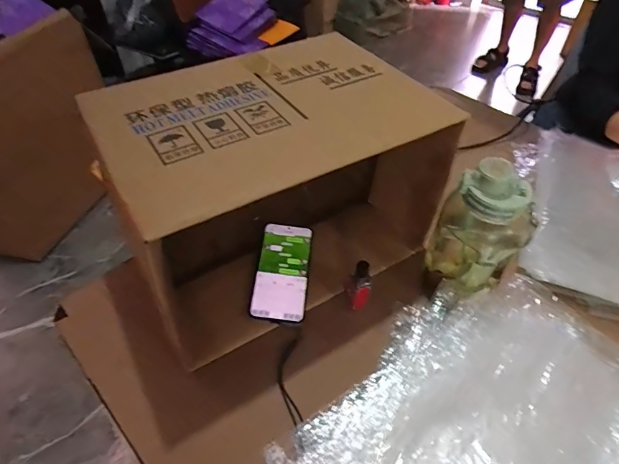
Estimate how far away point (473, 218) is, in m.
0.497
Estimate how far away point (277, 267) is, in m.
0.596
